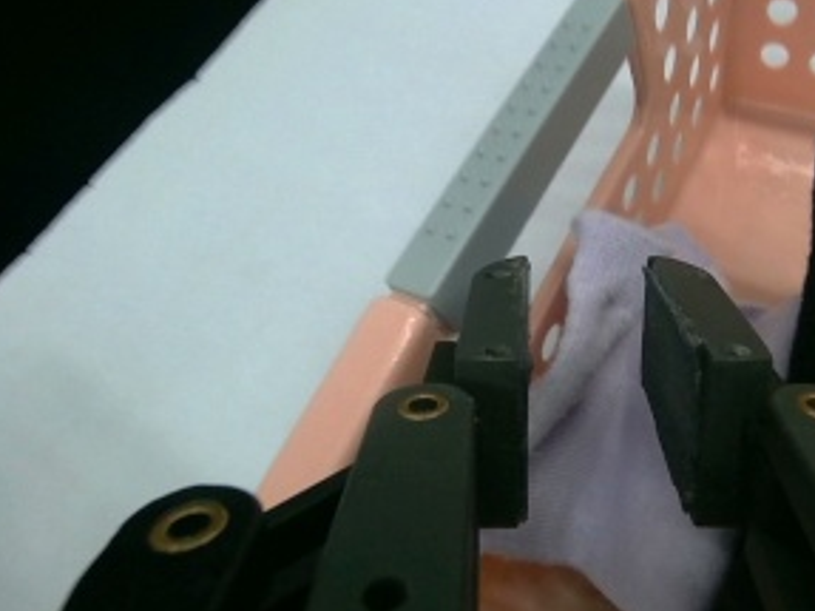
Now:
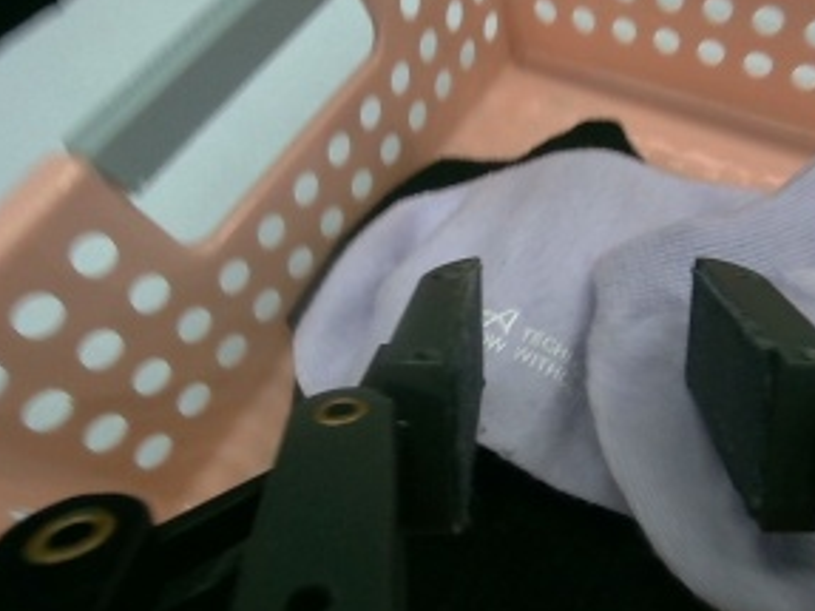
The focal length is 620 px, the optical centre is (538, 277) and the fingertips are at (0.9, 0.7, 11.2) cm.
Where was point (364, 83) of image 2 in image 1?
[630, 162]
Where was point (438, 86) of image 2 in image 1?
[675, 151]
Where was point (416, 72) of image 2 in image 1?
[663, 140]
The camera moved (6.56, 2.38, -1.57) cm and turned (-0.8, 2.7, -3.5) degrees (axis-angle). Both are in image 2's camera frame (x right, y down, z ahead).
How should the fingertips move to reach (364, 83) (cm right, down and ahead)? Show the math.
In image 1: (630, 162)
Lens distortion: small
Corrected for the turn = (630, 162) rotated by (0.8, -2.7, 3.5) degrees = (608, 159)
Disparity in x = 608 − 364 = 244 px
Pixels from centre = 608 − 538 = 70 px
Depth = (focal length × move right − pixels from centre × move ahead) ÷ disparity = (620 × 6.56 − 70 × (-1.57)) ÷ 244 = (4067.2 − (-109.9)) ÷ 244 = 4177.1 ÷ 244 = 17.1 cm
Right of the camera = (x − centre x) × depth ÷ focal length = (364 − 538) × 17.1 ÷ 620 = -4.8 cm
Down from the camera = (y − centre y) × depth ÷ focal length = (83 − 277) × 17.1 ÷ 620 = -5.4 cm
From the fingertips = (right, down, depth) − fingertips = (-4.8, -5.4, 17.1) − (0.9, 0.7, 11.2) = (-5.7, -6.1, 5.9) cm
Would the fingertips close on that exact spot? no
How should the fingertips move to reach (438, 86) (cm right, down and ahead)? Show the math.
In image 1: (675, 151)
Lens distortion: small
Corrected for the turn = (675, 151) rotated by (0.8, -2.7, 3.5) degrees = (653, 151)
Disparity in x = 653 − 438 = 215 px
Pixels from centre = 653 − 538 = 115 px
Depth = (focal length × move right − pixels from centre × move ahead) ÷ disparity = (620 × 6.56 − 115 × (-1.57)) ÷ 215 = (4067.2 − (-180.55)) ÷ 215 = 4247.75 ÷ 215 = 19.8 cm
Right of the camera = (x − centre x) × depth ÷ focal length = (438 − 538) × 19.8 ÷ 620 = -3.2 cm
Down from the camera = (y − centre y) × depth ÷ focal length = (86 − 277) × 19.8 ÷ 620 = -6.1 cm
From the fingertips = (right, down, depth) − fingertips = (-3.2, -6.1, 19.8) − (0.9, 0.7, 11.2) = (-4.1, -6.8, 8.6) cm
Would the fingertips close on that exact spot? no
